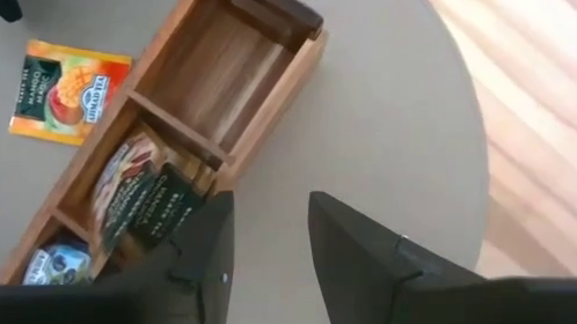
How distant is the wooden tray @ 218,83 from the gripper fingertips? Use inches. Round it. Just the number. Answer: 6
